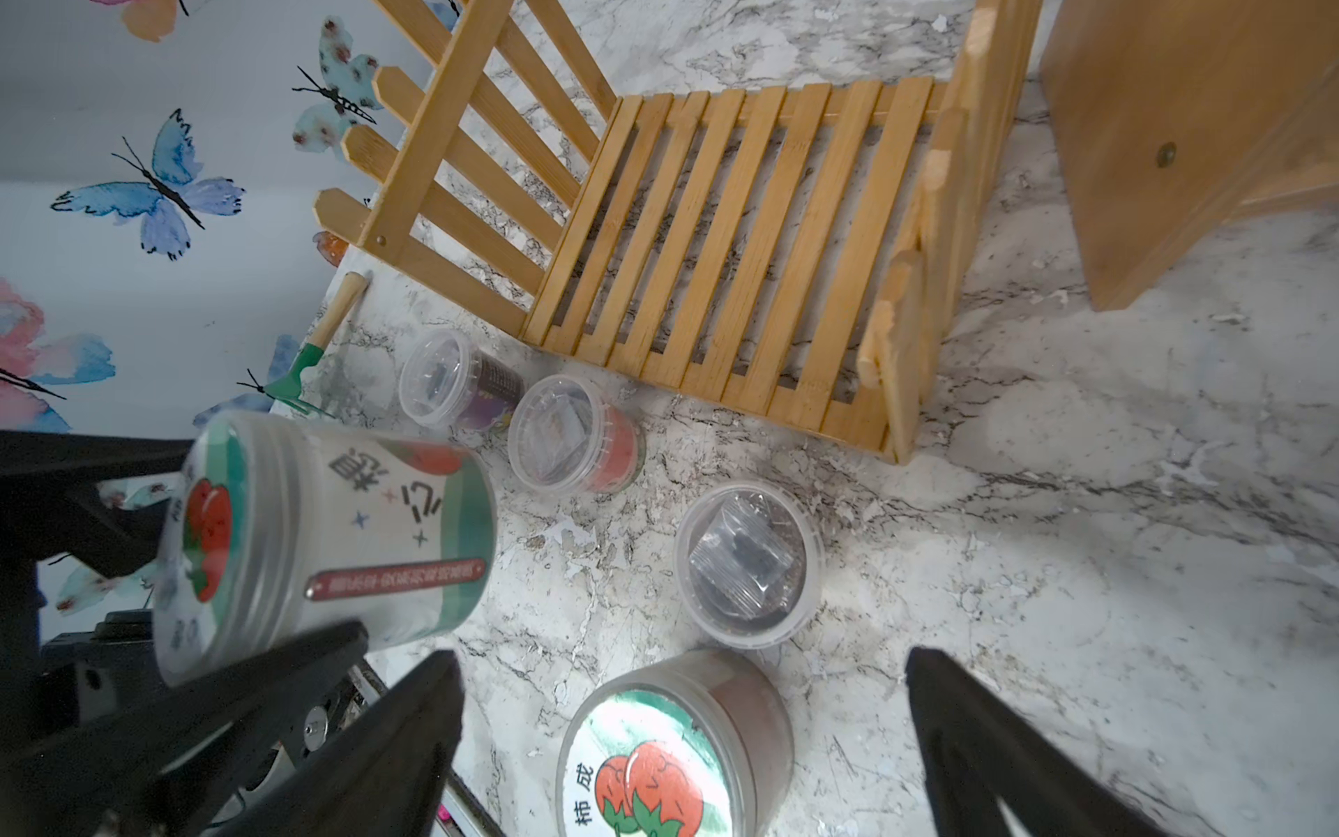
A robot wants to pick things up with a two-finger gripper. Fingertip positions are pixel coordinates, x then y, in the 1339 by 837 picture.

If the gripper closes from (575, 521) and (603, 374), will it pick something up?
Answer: Yes

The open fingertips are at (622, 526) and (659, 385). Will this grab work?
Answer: No

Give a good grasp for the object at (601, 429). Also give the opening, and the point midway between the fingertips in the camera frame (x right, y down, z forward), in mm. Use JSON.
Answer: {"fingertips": [[563, 514], [610, 376]], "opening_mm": 89, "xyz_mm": [-55, 17, 305]}

